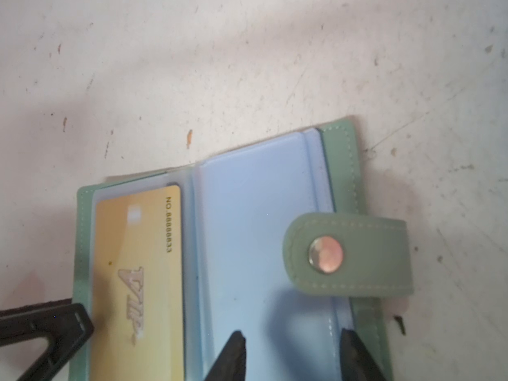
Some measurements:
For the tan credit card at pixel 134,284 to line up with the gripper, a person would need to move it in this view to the right.
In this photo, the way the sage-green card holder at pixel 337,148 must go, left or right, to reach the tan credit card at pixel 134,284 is left.
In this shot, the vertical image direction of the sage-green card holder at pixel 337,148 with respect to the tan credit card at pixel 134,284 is up.
